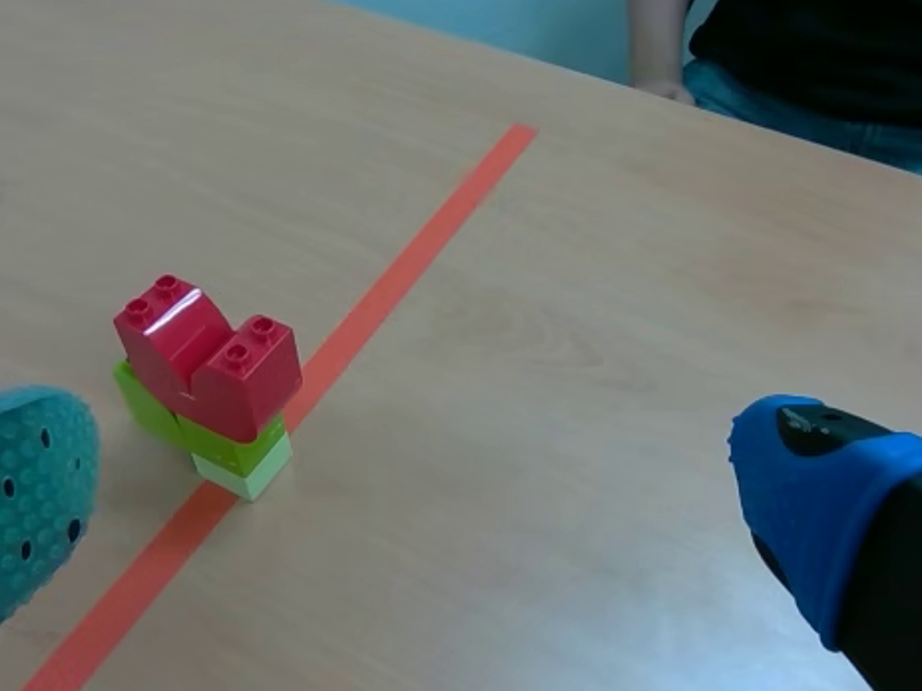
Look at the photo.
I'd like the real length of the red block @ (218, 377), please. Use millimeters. 74
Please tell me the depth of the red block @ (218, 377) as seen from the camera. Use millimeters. 292
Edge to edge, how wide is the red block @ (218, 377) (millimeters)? 44
